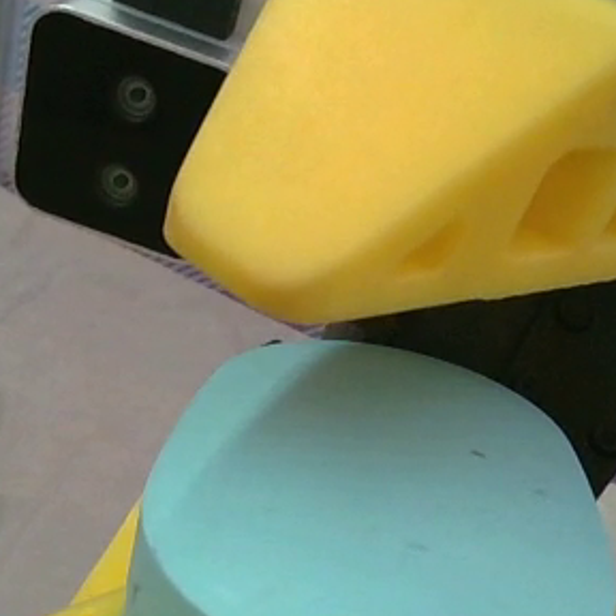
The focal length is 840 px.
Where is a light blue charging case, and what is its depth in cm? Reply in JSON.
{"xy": [371, 606], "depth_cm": 5.7}
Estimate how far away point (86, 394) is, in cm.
57.9
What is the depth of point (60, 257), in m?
0.72
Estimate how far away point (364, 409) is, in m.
0.08
